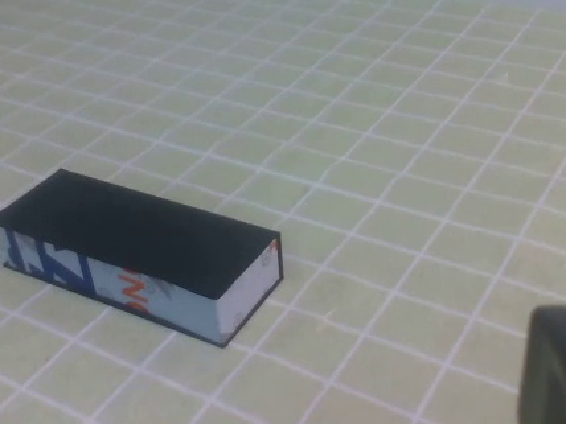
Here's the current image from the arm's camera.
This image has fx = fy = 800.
Please tell me the depth of point 274,305 as seen from the camera.
Options: 0.32 metres | 0.48 metres | 1.06 metres | 0.71 metres
0.48 metres
What distance is point 303,392 from the camera at?
Options: 0.90 metres | 0.20 metres | 0.09 metres | 0.42 metres
0.42 metres
What's the distance to point 61,320 from the camera position?
Options: 0.83 metres | 1.44 metres | 2.50 metres | 0.47 metres
0.47 metres
Can you tell if point 508,300 is more than 1.1 metres away from the camera?
Options: No | Yes
No
Straight-line distance, point 236,243 to point 110,221?
Options: 0.08 metres | 0.38 metres | 0.18 metres | 0.04 metres
0.08 metres
Please tell me the depth of point 8,268 as seen from the camera.
Options: 0.06 metres | 0.26 metres | 0.52 metres | 0.13 metres
0.52 metres
If I'm looking through this camera, how far away is point 110,221?
Options: 1.08 metres | 0.49 metres | 0.33 metres | 0.72 metres
0.49 metres
